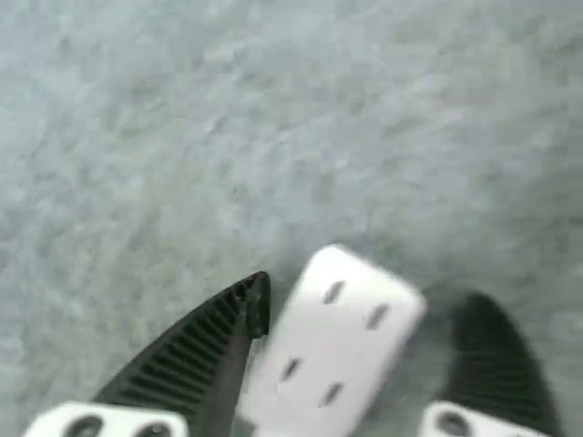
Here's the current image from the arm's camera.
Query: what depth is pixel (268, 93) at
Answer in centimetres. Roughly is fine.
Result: Pixel (268, 93) sits about 13 centimeters away.
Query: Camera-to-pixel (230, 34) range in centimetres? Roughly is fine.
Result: Roughly 13 centimeters from the viewpoint.
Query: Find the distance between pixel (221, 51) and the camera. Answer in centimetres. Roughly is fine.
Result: 13 centimeters.
